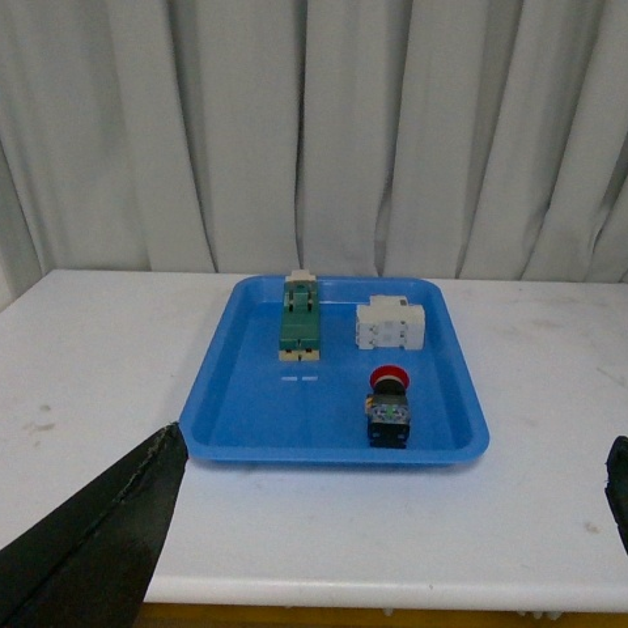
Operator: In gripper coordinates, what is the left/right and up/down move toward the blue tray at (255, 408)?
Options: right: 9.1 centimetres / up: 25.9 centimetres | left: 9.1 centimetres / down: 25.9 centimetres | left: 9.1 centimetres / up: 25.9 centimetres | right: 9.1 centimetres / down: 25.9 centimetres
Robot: left: 9.1 centimetres / down: 25.9 centimetres
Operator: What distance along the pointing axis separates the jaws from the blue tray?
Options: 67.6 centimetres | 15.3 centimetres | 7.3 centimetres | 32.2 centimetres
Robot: 32.2 centimetres
